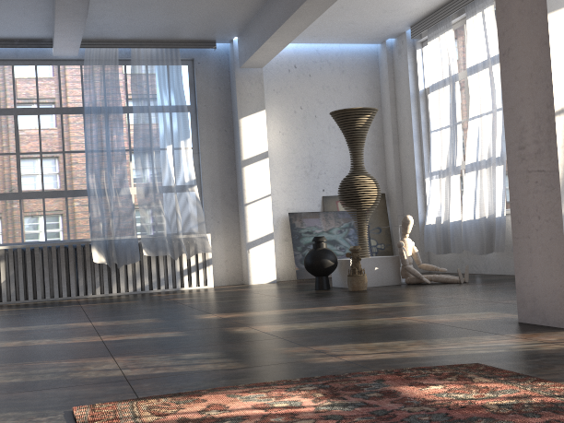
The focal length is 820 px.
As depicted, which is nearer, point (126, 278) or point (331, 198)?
point (126, 278)

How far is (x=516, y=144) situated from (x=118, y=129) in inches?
341

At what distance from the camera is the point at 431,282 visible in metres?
10.5

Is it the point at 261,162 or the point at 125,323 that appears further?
the point at 261,162

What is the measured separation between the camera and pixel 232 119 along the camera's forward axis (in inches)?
534

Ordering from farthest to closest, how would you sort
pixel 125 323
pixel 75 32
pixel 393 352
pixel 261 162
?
pixel 261 162, pixel 75 32, pixel 125 323, pixel 393 352

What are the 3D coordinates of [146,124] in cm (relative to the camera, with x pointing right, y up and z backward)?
(-213, 137, -1292)

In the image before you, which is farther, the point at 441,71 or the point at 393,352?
the point at 441,71

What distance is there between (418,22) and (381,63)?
1.43m

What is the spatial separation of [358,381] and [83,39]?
34.0 feet

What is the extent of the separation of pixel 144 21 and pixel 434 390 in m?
9.72

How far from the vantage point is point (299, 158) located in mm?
13827

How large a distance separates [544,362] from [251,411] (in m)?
1.53

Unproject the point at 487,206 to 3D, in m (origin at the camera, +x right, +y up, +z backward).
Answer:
(2.77, 0.06, -10.97)

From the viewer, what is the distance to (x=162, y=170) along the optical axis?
509 inches

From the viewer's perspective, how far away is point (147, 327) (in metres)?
6.80

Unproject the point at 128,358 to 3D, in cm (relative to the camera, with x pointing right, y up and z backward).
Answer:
(-92, -88, -490)

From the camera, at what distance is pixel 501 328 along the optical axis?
512 cm

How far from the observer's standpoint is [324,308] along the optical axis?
7.56 meters

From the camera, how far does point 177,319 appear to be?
24.4 ft

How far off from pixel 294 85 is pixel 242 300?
557 cm

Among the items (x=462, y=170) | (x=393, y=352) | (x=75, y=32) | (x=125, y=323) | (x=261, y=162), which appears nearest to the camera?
(x=393, y=352)

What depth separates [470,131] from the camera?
11.5 m
